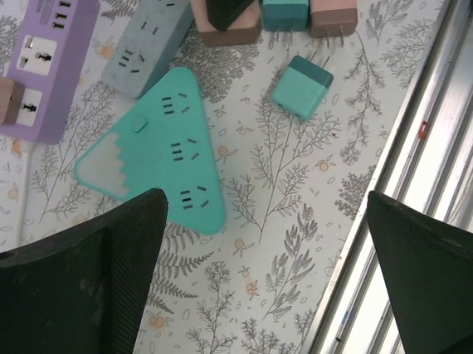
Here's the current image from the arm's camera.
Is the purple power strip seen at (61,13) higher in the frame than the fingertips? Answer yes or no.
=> Yes
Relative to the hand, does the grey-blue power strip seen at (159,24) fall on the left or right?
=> left
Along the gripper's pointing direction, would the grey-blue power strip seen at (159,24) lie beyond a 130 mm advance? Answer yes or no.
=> Yes
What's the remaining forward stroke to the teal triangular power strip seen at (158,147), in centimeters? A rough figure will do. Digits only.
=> 10
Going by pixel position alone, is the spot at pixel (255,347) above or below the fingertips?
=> Below
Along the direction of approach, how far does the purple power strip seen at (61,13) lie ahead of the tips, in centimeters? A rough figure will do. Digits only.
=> 21
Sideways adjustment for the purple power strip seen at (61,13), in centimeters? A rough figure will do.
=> left: 19
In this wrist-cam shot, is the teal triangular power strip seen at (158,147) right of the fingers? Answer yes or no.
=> No
